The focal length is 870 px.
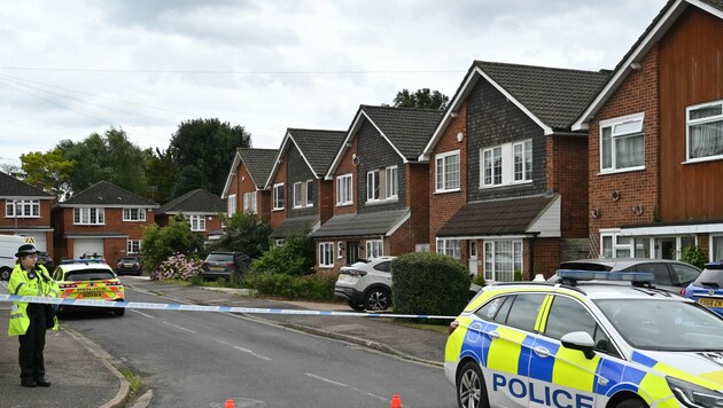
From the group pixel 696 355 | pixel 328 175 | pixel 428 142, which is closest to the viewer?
pixel 696 355

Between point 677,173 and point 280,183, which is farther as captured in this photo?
point 280,183

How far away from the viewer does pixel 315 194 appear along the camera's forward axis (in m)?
43.4

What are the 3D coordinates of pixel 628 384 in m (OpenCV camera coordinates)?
(2.14, 1.45, 6.98)

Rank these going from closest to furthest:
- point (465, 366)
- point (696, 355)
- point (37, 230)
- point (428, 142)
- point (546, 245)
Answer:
point (696, 355) < point (465, 366) < point (546, 245) < point (428, 142) < point (37, 230)

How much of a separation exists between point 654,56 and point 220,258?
913 inches

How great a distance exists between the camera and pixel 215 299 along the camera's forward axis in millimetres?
29984

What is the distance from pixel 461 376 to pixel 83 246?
68413mm

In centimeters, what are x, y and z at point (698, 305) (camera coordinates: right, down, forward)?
(327, 99, 845)

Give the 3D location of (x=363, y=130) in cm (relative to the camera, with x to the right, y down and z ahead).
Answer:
(8, -323, 3794)

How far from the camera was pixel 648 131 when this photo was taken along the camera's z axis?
840 inches

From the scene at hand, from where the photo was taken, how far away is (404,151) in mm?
34281

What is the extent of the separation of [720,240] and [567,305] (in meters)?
12.3

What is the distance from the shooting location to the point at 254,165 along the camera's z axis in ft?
176

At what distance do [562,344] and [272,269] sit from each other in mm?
29915

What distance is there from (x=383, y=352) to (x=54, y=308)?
22.5 feet

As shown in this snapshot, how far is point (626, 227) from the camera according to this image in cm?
2145

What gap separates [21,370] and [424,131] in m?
26.4

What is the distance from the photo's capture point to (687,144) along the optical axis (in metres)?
20.2

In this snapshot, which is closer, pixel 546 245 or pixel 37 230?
pixel 546 245

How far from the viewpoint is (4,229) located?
6956cm

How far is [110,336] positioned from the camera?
19484mm

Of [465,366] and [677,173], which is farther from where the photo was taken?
[677,173]
